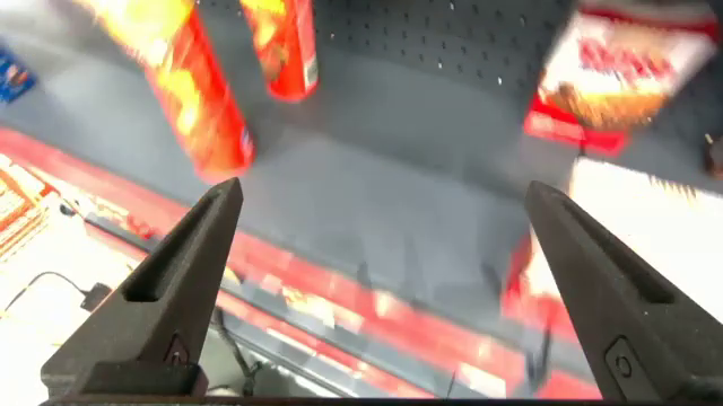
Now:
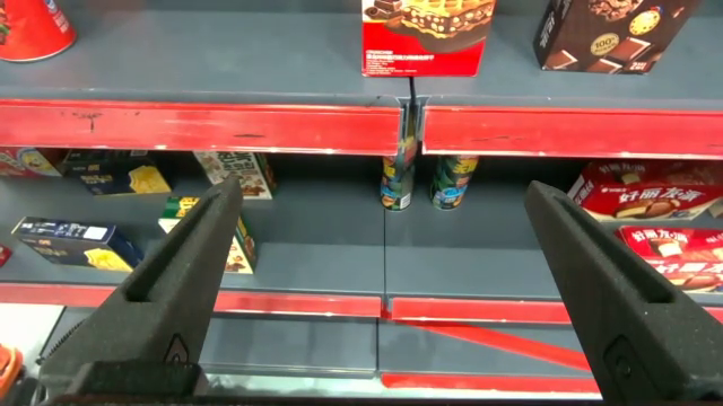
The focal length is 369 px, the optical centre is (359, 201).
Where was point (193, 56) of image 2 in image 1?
[349, 225]
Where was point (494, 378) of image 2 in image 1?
out of view
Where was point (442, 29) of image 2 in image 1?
hidden
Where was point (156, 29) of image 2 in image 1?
[326, 177]
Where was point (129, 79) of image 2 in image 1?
[292, 235]
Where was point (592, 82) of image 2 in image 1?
out of view
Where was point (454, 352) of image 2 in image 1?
out of view
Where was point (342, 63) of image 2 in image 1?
[481, 281]
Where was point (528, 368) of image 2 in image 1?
out of view
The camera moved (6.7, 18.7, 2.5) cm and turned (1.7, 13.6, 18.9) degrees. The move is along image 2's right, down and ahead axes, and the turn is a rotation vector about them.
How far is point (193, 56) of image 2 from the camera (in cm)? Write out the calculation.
Match in image 1: (349, 225)
Lens distortion: small
With the camera's turn undone = (349, 225) rotated by (-1.7, -13.6, -18.9) degrees = (271, 254)
Parallax in y = 254 - 56 = 198 px
Pixels from centre = 254 - 201 = 53 px
Depth = (focal length * move down - pixels from centre * move ahead) / parallax = (369 * 18.7 - 53 * 2.5) / 198 = (6900.3 - 132.5) / 198 = 6767.8 / 198 = 34.2 cm
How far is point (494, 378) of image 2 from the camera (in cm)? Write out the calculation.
Match in image 1: out of view, so can't triangulate
Depth ≈ 96.7 cm
